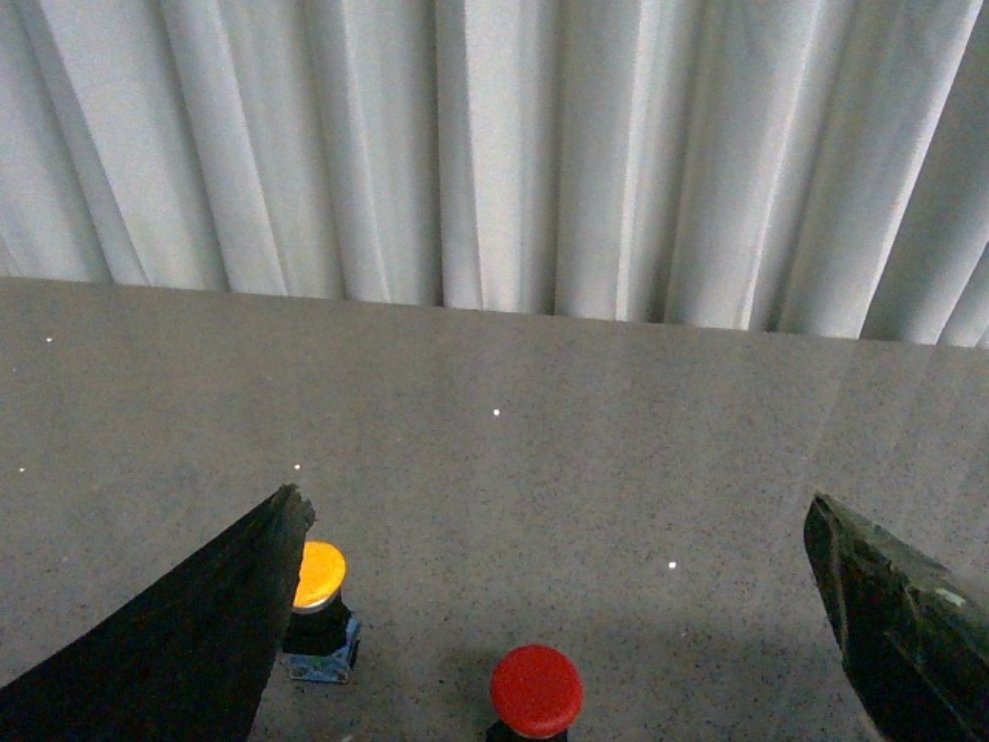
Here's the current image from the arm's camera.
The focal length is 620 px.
[request] Seen from the camera, in which direction would pushing the yellow button @ (320, 577) sideways first bring it nearer to the red mushroom button @ (536, 687): right or left?
[reply] Right
[request] Putting the red mushroom button @ (536, 687) and the yellow button @ (320, 577) in a lunchbox without changing their sideways order in the image, on which side does the yellow button @ (320, 577) end up: right or left?
[reply] Left
